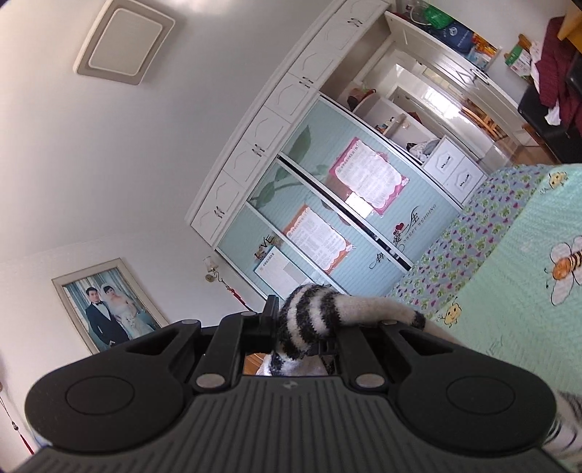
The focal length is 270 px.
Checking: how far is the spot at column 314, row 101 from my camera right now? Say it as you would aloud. eight feet
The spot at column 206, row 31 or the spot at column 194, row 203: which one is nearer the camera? the spot at column 206, row 31
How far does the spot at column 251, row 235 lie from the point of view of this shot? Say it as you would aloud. ten feet
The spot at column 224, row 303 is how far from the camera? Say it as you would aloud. eight feet
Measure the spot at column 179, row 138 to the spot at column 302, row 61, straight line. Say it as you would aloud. five feet
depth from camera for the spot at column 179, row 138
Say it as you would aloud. seven feet
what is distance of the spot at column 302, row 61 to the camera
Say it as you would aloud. eight feet
